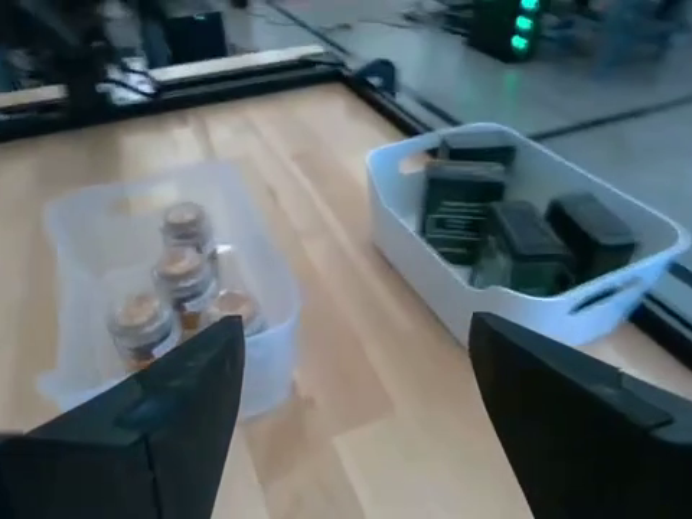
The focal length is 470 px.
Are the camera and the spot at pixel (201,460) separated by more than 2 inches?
yes

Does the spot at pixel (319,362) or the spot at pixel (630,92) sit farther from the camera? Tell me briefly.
The spot at pixel (630,92), by depth.

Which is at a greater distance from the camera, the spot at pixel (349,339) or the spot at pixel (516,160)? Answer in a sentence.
The spot at pixel (516,160) is deeper.

